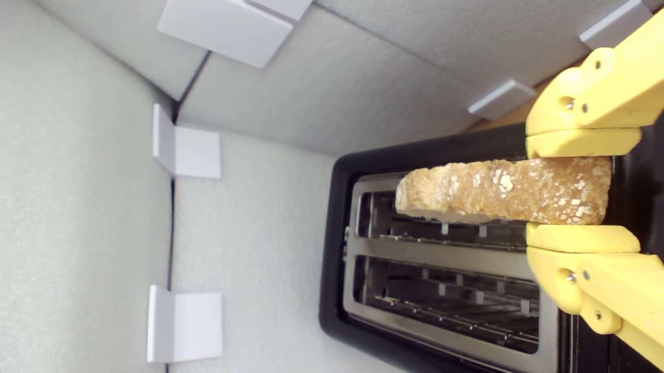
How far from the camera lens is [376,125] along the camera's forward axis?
0.563 metres

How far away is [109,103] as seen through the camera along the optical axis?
0.386 metres

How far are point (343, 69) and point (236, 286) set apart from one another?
11.58 inches

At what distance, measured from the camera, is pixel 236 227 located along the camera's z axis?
1.643ft

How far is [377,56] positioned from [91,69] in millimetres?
293

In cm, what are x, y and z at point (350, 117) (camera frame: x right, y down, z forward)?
(4.2, -11.3, 53.9)

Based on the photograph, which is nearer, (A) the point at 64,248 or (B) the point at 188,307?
(A) the point at 64,248

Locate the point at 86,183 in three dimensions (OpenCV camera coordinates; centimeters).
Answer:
(-20.6, -1.2, 34.0)

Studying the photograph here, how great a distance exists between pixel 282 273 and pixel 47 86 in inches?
12.94

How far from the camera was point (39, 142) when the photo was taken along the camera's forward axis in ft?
0.992

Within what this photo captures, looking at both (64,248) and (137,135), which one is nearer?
(64,248)

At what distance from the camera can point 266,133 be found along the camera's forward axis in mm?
554

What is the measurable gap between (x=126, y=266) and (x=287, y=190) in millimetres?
248

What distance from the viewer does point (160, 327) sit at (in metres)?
0.393

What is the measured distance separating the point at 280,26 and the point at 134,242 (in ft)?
0.839

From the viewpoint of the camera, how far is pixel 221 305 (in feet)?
1.517

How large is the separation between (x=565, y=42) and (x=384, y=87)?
0.680 ft

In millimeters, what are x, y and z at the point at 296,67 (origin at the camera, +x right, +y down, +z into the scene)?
(-28, -147, 435)

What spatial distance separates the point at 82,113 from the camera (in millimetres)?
350

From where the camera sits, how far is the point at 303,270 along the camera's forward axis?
53.3 centimetres
